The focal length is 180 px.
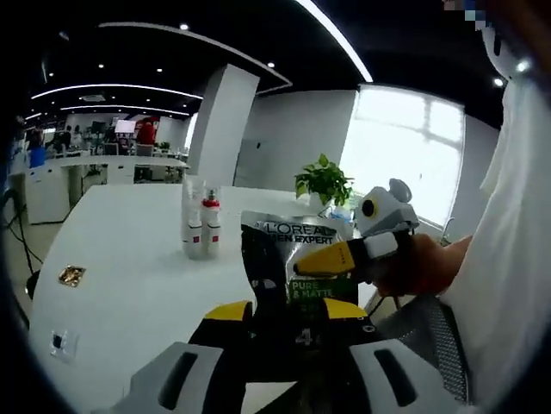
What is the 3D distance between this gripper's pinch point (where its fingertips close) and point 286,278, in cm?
1.7

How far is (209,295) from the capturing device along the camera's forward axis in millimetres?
287

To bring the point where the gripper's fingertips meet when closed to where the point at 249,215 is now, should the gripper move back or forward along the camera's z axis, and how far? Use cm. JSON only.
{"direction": "forward", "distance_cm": 3.2}

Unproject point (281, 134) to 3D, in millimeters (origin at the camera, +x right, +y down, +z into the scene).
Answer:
(-39, -1548, 3115)

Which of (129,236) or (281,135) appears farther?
(281,135)

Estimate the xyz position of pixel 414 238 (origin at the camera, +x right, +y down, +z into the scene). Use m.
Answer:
(0.153, 0.024, 0.173)

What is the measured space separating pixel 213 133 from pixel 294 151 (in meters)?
1.400

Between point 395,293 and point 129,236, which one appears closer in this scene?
point 395,293

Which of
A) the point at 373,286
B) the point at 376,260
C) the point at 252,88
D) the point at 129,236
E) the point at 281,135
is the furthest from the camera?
the point at 281,135

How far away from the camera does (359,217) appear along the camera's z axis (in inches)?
8.99

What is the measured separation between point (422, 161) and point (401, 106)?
0.887 m

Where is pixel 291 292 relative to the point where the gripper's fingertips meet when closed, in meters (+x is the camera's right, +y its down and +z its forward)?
(0.008, 0.009, 0.012)

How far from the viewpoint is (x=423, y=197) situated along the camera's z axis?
74.18 inches

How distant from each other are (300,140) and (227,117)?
1271 millimetres

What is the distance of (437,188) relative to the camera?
1732 mm

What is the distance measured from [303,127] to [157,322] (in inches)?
126.69

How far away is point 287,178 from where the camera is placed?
3.097 metres

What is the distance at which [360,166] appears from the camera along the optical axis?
2.426 m

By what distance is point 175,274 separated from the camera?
30.3 cm

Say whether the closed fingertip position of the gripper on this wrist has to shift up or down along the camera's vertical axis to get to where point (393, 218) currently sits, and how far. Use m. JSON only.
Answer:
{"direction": "up", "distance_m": 0.050}

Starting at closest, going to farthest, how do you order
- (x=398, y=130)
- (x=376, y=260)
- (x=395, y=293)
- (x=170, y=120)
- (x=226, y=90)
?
(x=376, y=260)
(x=395, y=293)
(x=398, y=130)
(x=226, y=90)
(x=170, y=120)

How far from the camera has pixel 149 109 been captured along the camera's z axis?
13.226 ft

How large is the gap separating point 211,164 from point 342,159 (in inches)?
79.47

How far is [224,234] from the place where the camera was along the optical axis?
1.783 ft

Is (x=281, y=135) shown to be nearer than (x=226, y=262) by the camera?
No

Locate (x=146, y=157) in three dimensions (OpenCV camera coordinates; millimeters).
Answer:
(-2359, -1041, 2343)

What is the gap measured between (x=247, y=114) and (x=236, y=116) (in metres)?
0.225
